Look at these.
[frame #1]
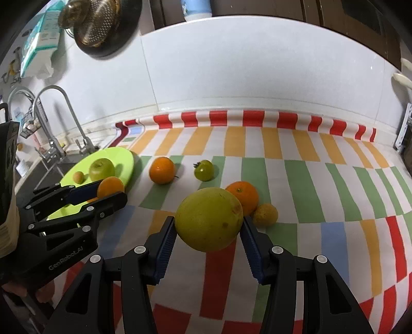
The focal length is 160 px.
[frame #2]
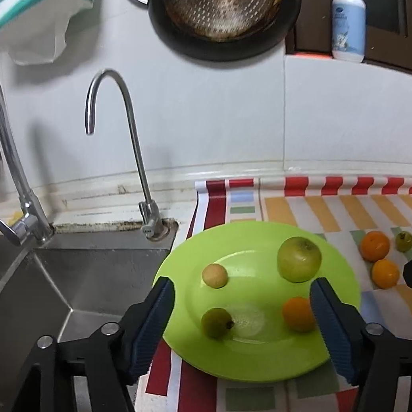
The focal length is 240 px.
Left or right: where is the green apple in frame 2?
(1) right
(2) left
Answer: 1
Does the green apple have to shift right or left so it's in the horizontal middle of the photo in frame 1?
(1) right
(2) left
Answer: 1
